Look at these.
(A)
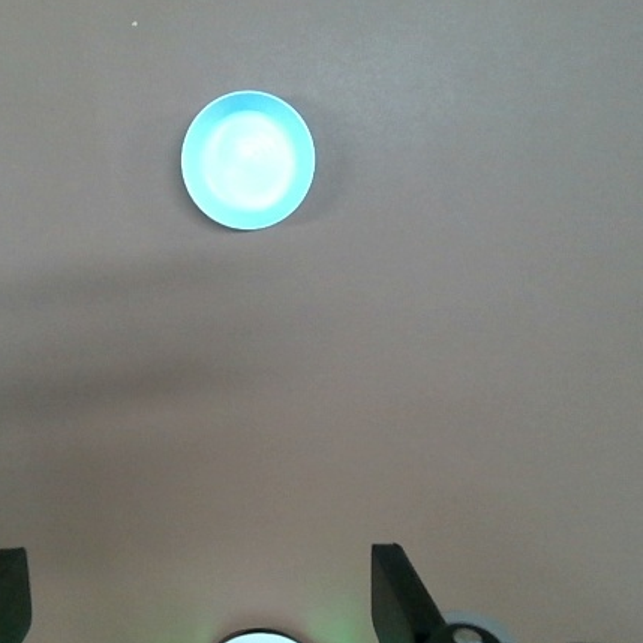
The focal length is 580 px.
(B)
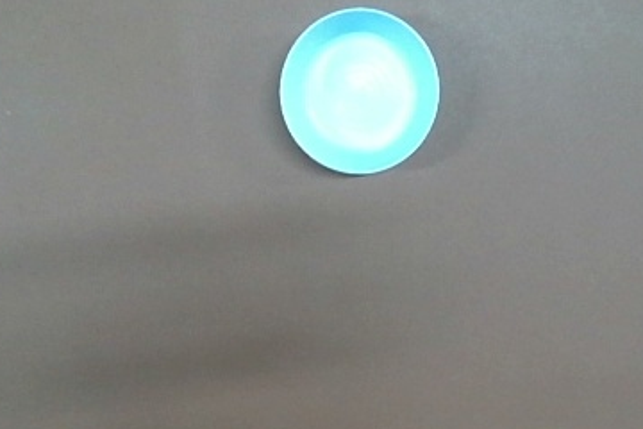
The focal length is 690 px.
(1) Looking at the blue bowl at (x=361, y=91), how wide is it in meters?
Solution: 0.124 metres
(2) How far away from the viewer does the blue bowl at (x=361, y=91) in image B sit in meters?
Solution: 0.550 metres
